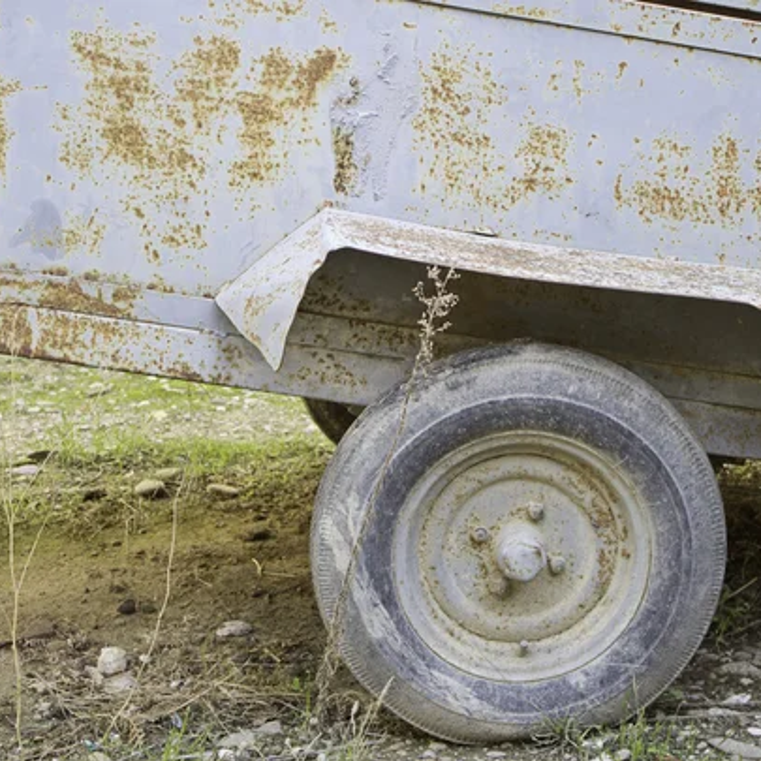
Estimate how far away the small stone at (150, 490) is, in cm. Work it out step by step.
Edge pixels: (133, 489), (167, 487)
Real size ≈ 10.3 cm
Size in pixels = √((167 − 133)² + (489 − 487)²) = 34 px
Focal length ≈ 1500 px
Depth = focal length × real size / size in pixels = 1500 × 10.3 / 34 = 454.4 cm
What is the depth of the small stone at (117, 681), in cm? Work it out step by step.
Edge pixels: (102, 689), (135, 679)
Real size ≈ 7.5 cm
Size in pixels = √((135 − 102)² + (689 − 679)²) = 34 px
Depth = focal length × real size / size in pixels = 1500 × 7.5 / 34 = 330.9 cm
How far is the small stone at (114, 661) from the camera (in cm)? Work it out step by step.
Edge pixels: (96, 661), (128, 661)
Real size ≈ 7.1 cm
Size in pixels = 128 − 96 = 32 px
Depth = focal length × real size / size in pixels = 1500 × 7.1 / 32 = 332.8 cm
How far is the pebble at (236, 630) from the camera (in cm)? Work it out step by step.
Edge pixels: (215, 634), (251, 626)
Real size ≈ 9.0 cm
Size in pixels = √((251 − 215)² + (634 − 626)²) = 37 px
Depth = focal length × real size / size in pixels = 1500 × 9.0 / 37 = 364.9 cm
